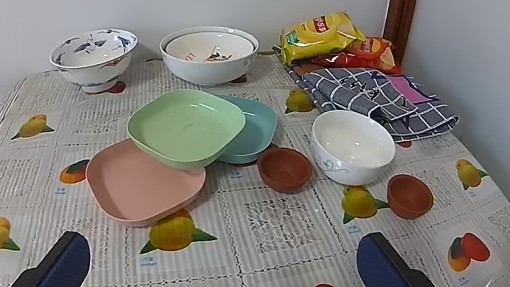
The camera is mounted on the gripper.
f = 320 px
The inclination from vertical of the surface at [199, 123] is 74 deg.
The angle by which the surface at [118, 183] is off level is 5 deg.
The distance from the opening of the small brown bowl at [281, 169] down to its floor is 2 cm.
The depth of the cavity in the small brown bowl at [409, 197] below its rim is 2 cm.
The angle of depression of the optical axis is 40 deg.
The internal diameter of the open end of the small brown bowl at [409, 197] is 6 cm.
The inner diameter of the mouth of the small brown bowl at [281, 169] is 6 cm.
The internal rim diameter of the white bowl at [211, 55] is 18 cm.
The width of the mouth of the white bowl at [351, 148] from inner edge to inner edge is 11 cm.
